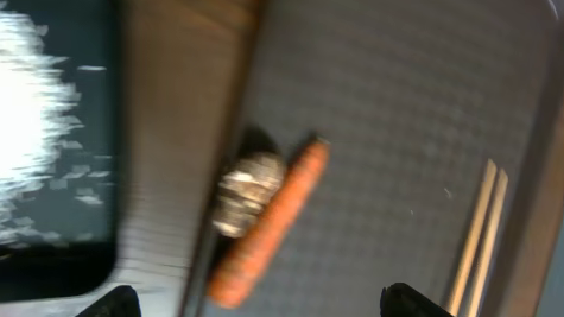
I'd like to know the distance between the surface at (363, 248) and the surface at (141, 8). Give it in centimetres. 24.4 cm
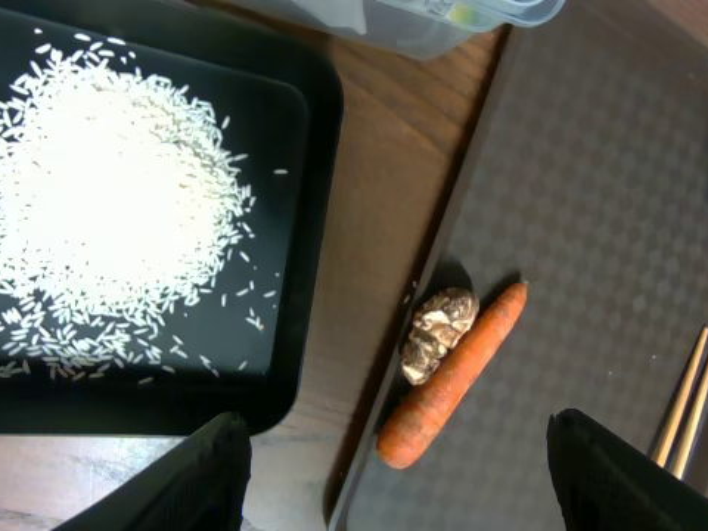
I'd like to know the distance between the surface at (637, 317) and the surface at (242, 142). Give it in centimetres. 29.4 cm
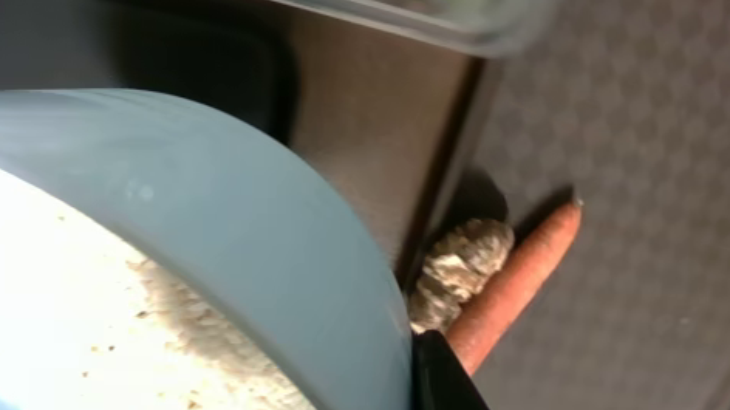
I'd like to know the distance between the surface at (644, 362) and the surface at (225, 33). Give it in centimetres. 28.1 cm
